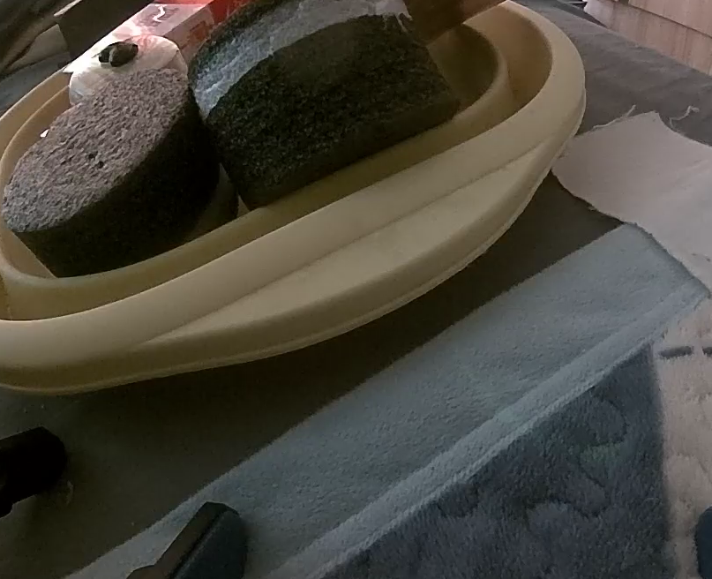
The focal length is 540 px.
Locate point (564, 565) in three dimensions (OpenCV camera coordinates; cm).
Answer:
(4.1, 5.6, 9.8)

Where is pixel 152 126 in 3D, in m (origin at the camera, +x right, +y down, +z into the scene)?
(-0.058, -0.046, 0.145)

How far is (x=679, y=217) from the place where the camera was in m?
0.163

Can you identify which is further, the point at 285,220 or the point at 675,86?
the point at 675,86

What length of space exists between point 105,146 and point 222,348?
76 millimetres

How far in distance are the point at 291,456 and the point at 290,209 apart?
0.196 feet

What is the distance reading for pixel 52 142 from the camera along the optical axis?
0.156 meters

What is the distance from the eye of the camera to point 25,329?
11.6cm

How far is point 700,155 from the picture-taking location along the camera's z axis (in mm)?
185

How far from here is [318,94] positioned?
13.5 centimetres

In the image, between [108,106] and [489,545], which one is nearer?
[489,545]

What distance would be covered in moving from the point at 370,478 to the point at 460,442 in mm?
22

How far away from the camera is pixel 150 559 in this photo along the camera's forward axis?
113 millimetres

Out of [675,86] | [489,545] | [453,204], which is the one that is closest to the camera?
[489,545]

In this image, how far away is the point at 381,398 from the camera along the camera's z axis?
137 millimetres

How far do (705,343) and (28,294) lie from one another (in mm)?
189

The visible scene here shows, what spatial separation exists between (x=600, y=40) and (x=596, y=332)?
0.212 meters

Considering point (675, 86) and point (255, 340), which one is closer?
point (255, 340)

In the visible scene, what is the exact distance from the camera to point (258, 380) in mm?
149

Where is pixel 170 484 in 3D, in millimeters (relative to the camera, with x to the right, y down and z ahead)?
(-48, 47, 129)

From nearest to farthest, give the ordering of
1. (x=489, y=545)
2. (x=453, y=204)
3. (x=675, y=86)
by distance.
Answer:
(x=489, y=545) < (x=453, y=204) < (x=675, y=86)

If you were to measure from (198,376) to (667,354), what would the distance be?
0.128 m

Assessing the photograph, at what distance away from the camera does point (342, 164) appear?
139 mm
